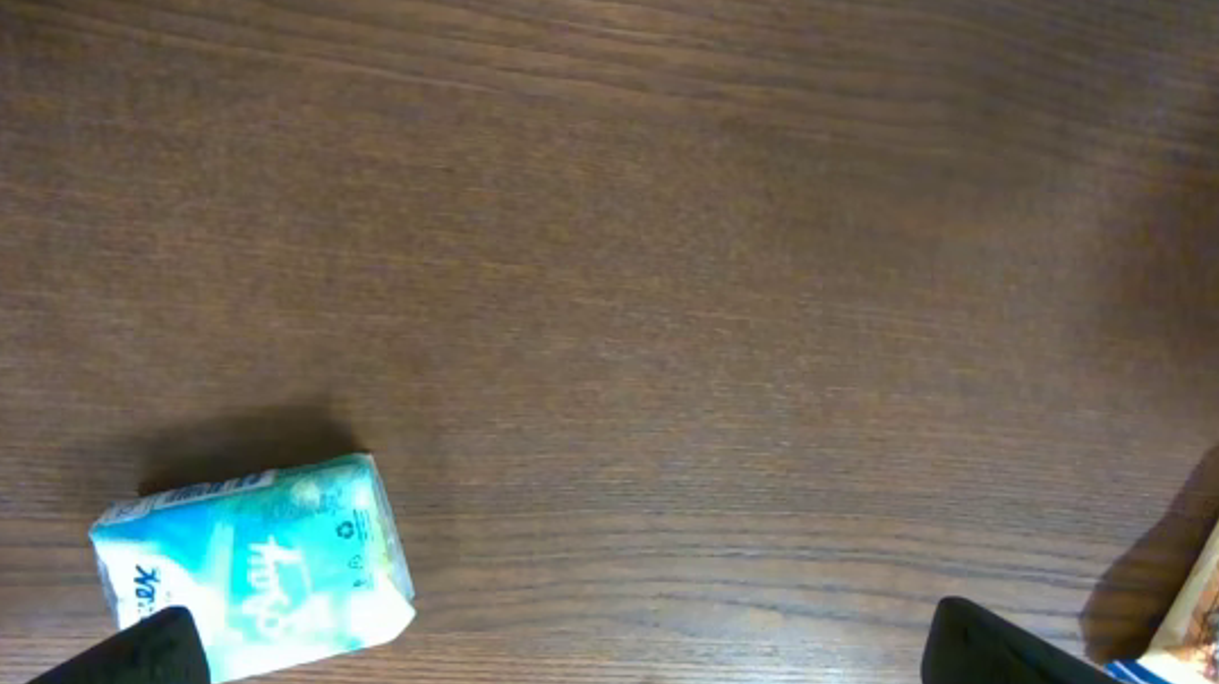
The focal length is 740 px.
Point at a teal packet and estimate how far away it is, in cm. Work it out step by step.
Position in the image: (263, 549)
Edges: (112, 608), (395, 537)
Span in the image = √((395 − 112)² + (608 − 537)²) = 292 px
Physical span ≈ 7.6 cm
Depth = focal length × physical span ÷ span in the image = 740 × 7.6 ÷ 292 = 19.3 cm
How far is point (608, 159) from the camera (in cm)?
22.8
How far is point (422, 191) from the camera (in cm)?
22.1
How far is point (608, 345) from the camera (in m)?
0.233
